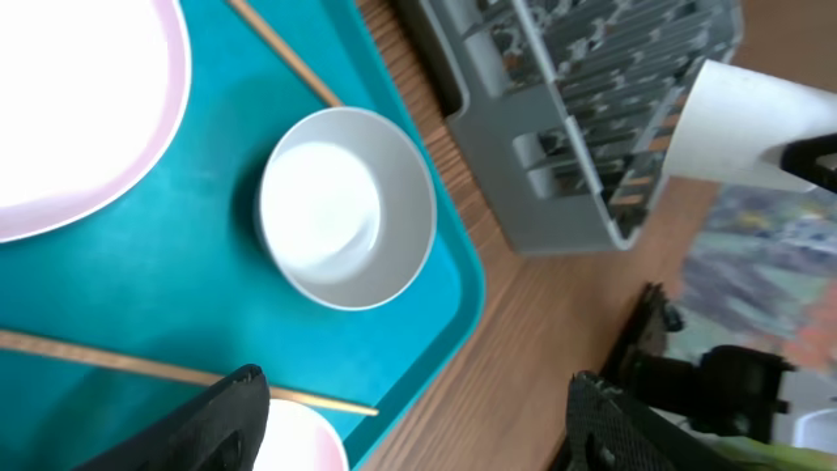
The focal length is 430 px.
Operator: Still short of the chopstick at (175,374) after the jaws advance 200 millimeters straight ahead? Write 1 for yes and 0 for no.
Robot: 0
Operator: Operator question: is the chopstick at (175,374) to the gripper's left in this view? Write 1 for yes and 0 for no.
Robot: 1
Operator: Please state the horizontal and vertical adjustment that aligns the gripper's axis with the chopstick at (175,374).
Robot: left by 133 millimeters, down by 97 millimeters
